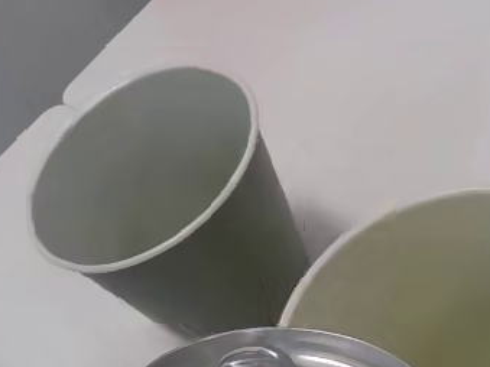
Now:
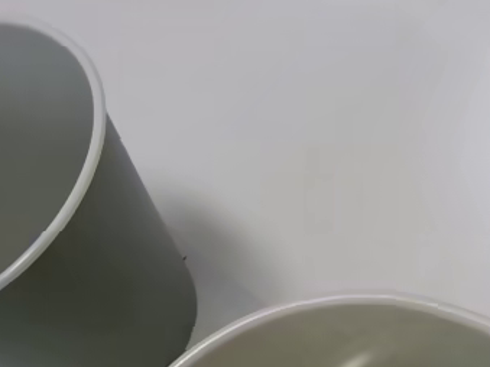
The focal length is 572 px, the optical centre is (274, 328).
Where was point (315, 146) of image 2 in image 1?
[407, 146]
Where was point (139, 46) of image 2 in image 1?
[252, 98]
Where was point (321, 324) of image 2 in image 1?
[435, 212]
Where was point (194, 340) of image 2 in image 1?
[324, 306]
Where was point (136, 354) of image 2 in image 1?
[284, 309]
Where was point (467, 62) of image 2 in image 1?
out of view
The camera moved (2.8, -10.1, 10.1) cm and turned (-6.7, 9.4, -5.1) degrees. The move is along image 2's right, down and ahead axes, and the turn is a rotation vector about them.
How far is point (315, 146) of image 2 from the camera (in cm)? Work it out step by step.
Same point in image 1: (407, 146)
Lens distortion: small
Without the rotation = (407, 146) rotated by (6.7, -9.4, 5.1) degrees = (333, 84)
Shift in y = 84 − 146 = -62 px
Pixels from centre = 84 − 328 = -244 px
Depth = (focal length × move down − pixels from centre × move ahead) ÷ shift = (572 × (-10.1) − (-244) × 10.1) ÷ (-62) = (-5777.2 − (-2464.4)) ÷ (-62) = -3312.8 ÷ (-62) = 53.4 cm
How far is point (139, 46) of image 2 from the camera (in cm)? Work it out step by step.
Same point in image 1: (252, 98)
Lens distortion: small
Without the rotation = (252, 98) rotated by (6.7, -9.4, 5.1) degrees = (178, 6)
Shift in y = 6 − 46 = -40 px
Pixels from centre = 6 − 328 = -322 px
Depth = (focal length × move down − pixels from centre × move ahead) ÷ shift = (572 × (-10.1) − (-322) × 10.1) ÷ (-40) = (-5777.2 − (-3252.2)) ÷ (-40) = -2525 ÷ (-40) = 63.1 cm
